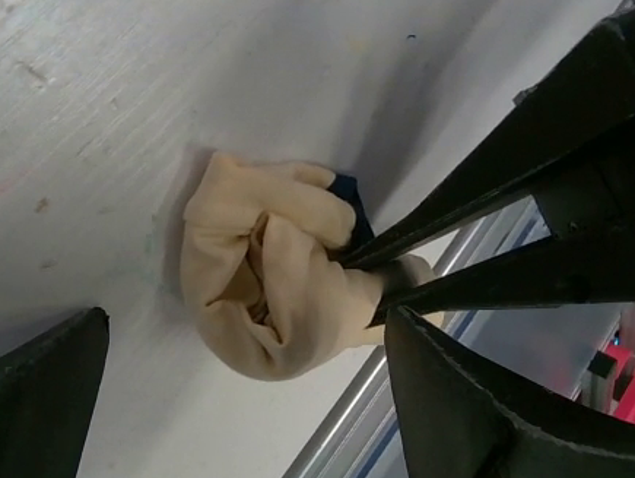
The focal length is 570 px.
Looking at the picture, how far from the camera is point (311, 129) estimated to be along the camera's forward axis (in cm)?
18.2

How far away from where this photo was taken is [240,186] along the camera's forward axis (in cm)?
15.5

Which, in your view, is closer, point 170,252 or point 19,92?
point 19,92

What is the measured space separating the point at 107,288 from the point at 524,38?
22.7 centimetres

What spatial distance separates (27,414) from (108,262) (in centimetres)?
5.3

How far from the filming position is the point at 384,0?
0.18 m

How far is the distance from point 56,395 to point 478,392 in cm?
7.9

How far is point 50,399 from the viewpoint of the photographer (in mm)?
107

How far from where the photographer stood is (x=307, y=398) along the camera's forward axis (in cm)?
25.0

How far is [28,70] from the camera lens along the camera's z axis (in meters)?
0.11

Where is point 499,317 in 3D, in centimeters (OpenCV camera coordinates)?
(12.3, 5.3, 39.6)

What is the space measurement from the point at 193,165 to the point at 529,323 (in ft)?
1.23

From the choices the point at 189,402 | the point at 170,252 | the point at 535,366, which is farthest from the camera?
the point at 535,366

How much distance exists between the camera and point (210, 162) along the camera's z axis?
0.503 ft

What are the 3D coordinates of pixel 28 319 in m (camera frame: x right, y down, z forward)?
(-0.069, 0.019, 0.132)

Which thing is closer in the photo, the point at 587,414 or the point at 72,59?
the point at 587,414

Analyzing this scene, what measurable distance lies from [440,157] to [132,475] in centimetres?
17.7

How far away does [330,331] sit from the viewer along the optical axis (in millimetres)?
165

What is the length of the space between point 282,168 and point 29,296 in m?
0.08

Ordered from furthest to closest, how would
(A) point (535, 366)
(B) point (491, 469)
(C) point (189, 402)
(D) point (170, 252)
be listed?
1. (A) point (535, 366)
2. (C) point (189, 402)
3. (D) point (170, 252)
4. (B) point (491, 469)

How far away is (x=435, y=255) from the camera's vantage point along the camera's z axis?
0.29m

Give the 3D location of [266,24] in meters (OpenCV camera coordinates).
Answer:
(-0.014, -0.058, 0.151)

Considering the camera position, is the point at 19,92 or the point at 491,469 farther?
the point at 19,92
